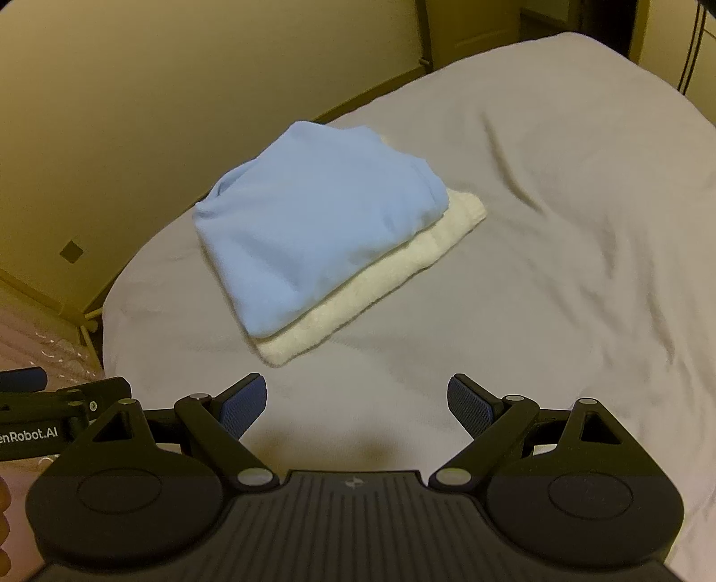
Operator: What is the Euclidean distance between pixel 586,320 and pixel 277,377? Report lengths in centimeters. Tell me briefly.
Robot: My estimate is 38.2 cm.
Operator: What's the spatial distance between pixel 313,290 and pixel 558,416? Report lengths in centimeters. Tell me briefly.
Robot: Approximately 28.9 cm.
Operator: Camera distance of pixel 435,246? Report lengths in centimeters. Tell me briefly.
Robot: It's roughly 39.4 cm from the lens.
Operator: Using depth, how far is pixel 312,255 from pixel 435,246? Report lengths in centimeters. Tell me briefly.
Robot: Close to 15.1 cm.
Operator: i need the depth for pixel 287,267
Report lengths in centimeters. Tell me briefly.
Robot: Approximately 34.7 cm.
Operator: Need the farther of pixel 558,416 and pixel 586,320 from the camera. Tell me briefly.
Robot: pixel 586,320
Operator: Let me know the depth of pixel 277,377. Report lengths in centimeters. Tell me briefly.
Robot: Roughly 38.4 cm from the viewpoint.
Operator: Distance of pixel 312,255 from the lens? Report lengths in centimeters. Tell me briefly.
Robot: I'd say 34.7 cm.
